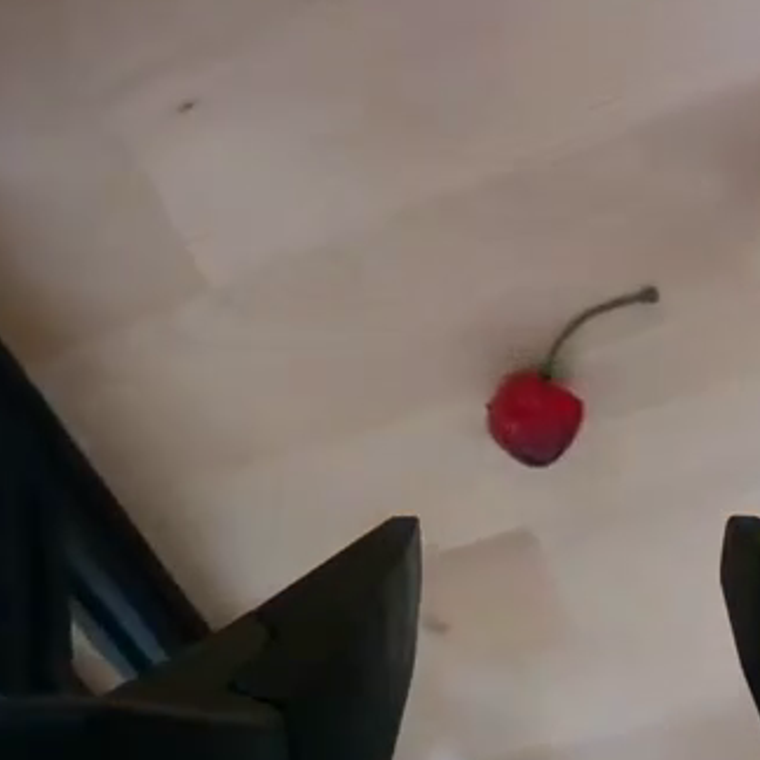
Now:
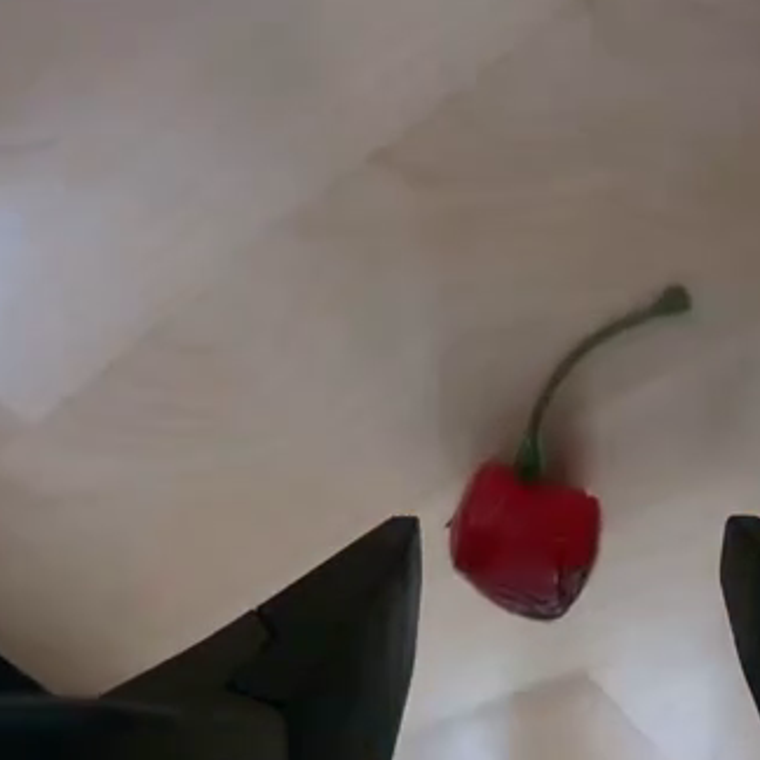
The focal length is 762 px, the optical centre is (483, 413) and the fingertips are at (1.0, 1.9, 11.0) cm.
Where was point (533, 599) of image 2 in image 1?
[537, 450]
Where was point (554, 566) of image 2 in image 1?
[556, 432]
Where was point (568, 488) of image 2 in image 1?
[567, 391]
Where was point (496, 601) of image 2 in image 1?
[510, 452]
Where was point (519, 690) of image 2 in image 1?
[481, 539]
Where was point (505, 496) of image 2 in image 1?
[528, 391]
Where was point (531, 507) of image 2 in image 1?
[542, 400]
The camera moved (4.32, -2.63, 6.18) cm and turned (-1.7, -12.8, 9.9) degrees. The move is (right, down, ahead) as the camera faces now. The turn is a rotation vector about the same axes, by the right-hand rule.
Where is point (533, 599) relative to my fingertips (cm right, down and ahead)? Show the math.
In image 1: (537, 450)
Lens distortion: small
With the camera's turn undone = (537, 450) rotated by (1.7, 12.8, -9.9) degrees = (717, 403)
Shift in y = 403 - 599 = -196 px
Pixels from centre = 403 - 413 = -10 px
Depth = (focal length · move down - pixels from centre · move ahead) / shift = (762 · (-2.63) - (-10) · 6.18) / (-196) = (-2004.06 - (-61.8)) / (-196) = -1942.26 / (-196) = 9.9 cm
Right of the camera = (x - centre x) · depth / focal length = (533 - 483) · 9.9 / 762 = 0.6 cm
Down from the camera = (y - centre y) · depth / focal length = (599 - 413) · 9.9 / 762 = 2.4 cm
Offset = (right, down, depth) - fingertips = (0.6, 2.4, 9.9) - (1.0, 1.9, 11.0) = (-0.4, 0.5, -1.1) cm
Between the fingers? yes
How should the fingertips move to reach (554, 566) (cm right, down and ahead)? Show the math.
In image 1: (556, 432)
Lens distortion: small
With the camera's turn undone = (556, 432) rotated by (1.7, 12.8, -9.9) degrees = (734, 381)
Shift in y = 381 - 566 = -185 px
Pixels from centre = 381 - 413 = -32 px
Depth = (focal length · move down - pixels from centre · move ahead) / shift = (762 · (-2.63) - (-32) · 6.18) / (-185) = (-2004.06 - (-197.76)) / (-185) = -1806.3 / (-185) = 9.8 cm
Right of the camera = (x - centre x) · depth / focal length = (554 - 483) · 9.8 / 762 = 0.9 cm
Down from the camera = (y - centre y) · depth / focal length = (566 - 413) · 9.8 / 762 = 2.0 cm
Offset = (right, down, depth) - fingertips = (0.9, 2.0, 9.8) - (1.0, 1.9, 11.0) = (-0.1, 0.1, -1.2) cm
Between the fingers? yes
